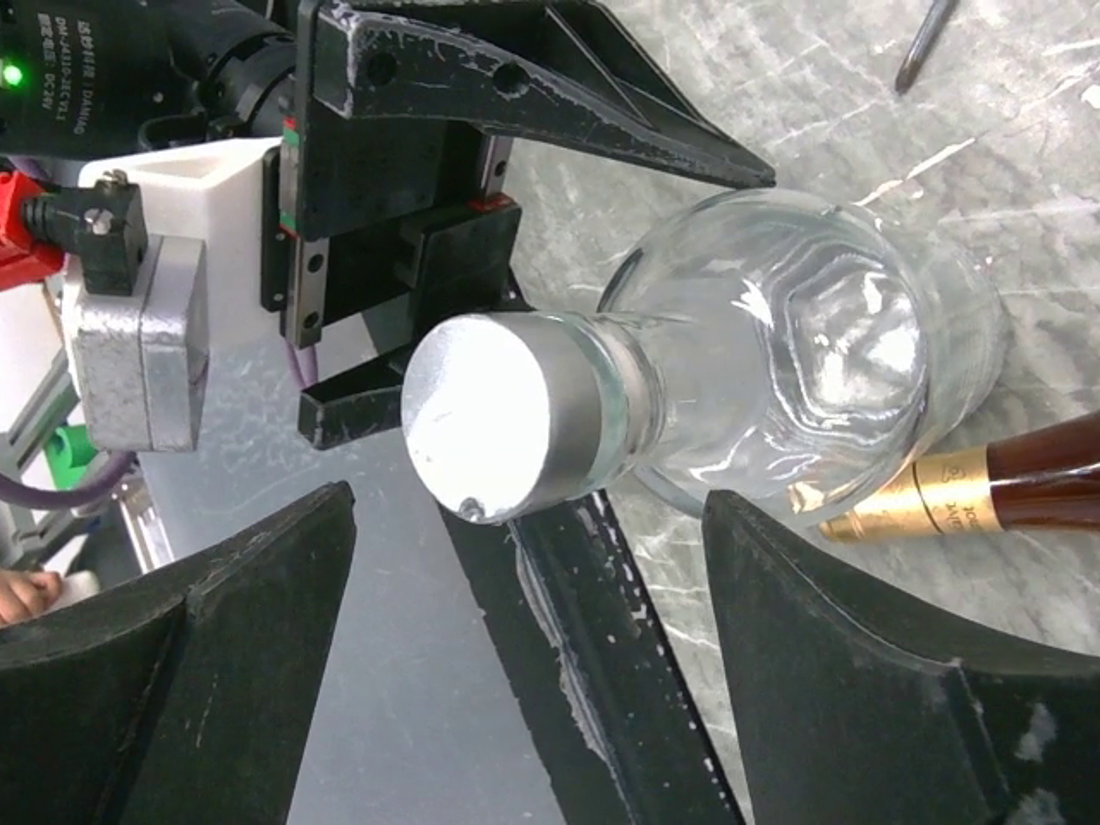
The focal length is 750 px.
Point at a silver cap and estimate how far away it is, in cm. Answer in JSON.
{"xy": [501, 387], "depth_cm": 11.2}
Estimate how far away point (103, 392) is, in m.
0.163
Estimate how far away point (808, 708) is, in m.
0.086
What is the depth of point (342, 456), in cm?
52.3
